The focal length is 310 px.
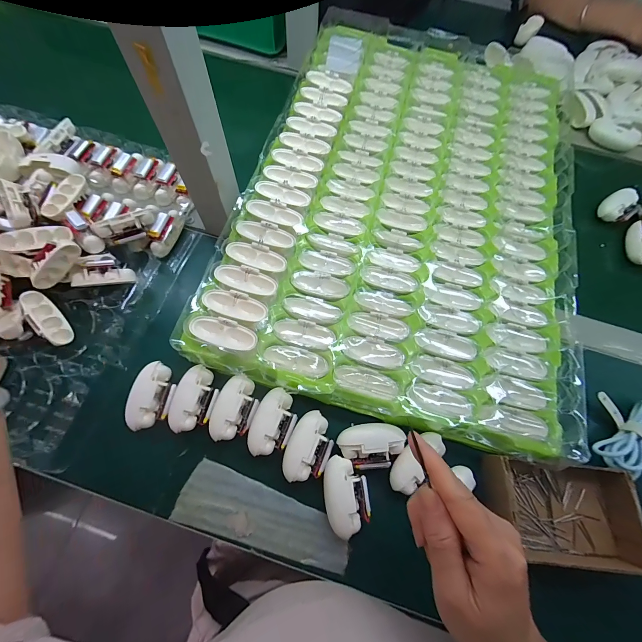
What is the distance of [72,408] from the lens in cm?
30.9

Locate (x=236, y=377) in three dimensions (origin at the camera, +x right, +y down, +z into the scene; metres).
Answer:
(-0.085, 0.057, 0.310)

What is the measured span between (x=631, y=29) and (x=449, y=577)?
0.868 meters

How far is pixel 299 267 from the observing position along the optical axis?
0.360 m

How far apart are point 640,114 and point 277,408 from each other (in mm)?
700

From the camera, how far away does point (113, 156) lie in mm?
410

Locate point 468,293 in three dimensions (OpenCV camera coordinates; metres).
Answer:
(0.172, -0.032, 0.356)

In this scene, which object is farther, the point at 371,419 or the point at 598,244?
the point at 598,244

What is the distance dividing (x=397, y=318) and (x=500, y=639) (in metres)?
0.247

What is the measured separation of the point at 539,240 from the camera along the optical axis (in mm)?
389

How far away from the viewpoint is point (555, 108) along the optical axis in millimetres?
469

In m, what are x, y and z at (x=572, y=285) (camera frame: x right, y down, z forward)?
(0.276, -0.039, 0.336)

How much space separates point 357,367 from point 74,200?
377 millimetres

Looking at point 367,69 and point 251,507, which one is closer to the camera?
point 251,507

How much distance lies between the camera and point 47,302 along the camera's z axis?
1.067ft

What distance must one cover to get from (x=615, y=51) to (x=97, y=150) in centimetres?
85.9

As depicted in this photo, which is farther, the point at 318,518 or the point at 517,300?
the point at 517,300

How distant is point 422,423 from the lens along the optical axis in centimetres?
29.6

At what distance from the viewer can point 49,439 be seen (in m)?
0.296

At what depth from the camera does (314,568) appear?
10.78 inches

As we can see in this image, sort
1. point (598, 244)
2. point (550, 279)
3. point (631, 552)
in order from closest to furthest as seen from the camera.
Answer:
point (631, 552), point (550, 279), point (598, 244)

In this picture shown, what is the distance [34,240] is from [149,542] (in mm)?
377

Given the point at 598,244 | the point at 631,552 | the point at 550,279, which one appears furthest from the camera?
the point at 598,244
